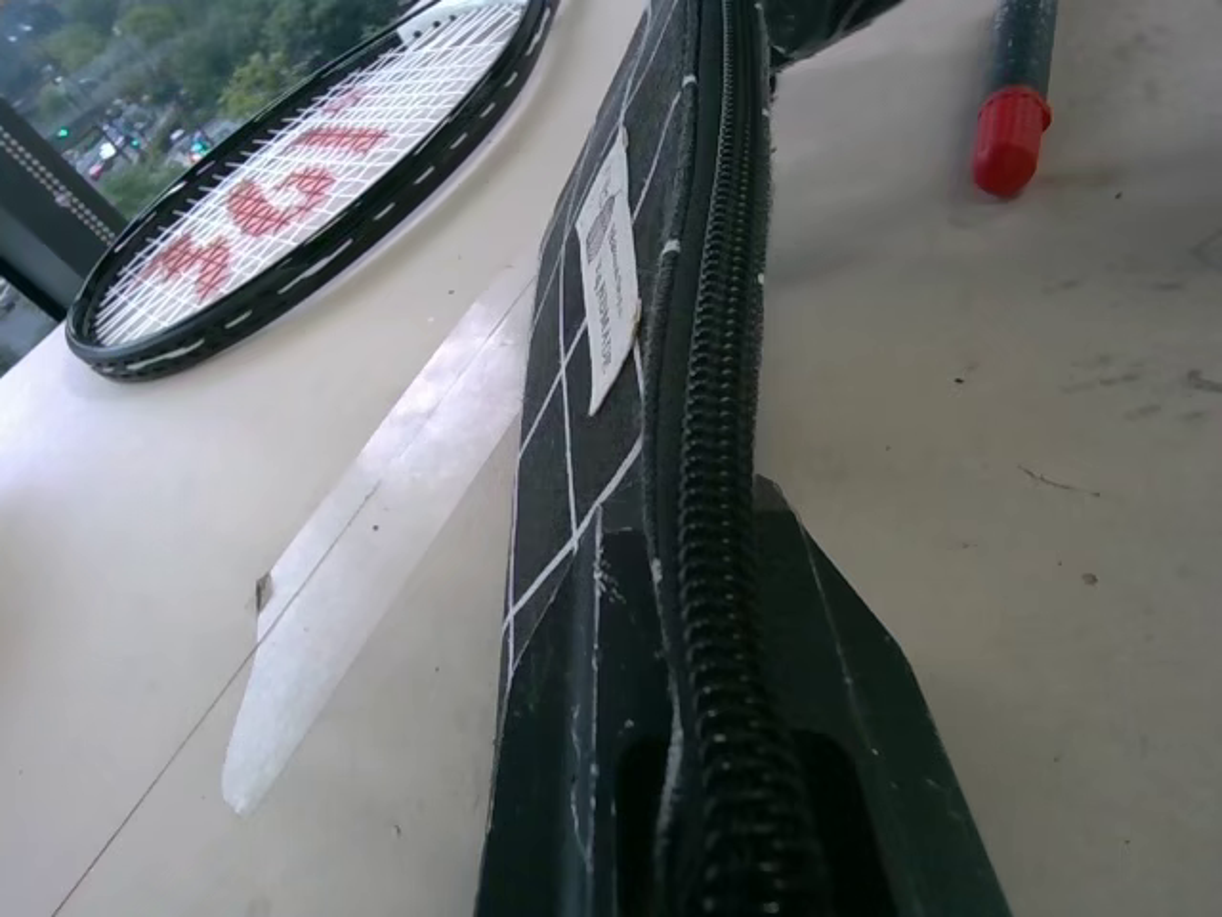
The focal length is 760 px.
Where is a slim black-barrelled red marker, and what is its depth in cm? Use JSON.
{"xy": [1016, 115], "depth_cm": 19.3}
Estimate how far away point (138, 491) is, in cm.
32.5
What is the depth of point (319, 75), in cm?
52.0
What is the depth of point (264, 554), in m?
0.250
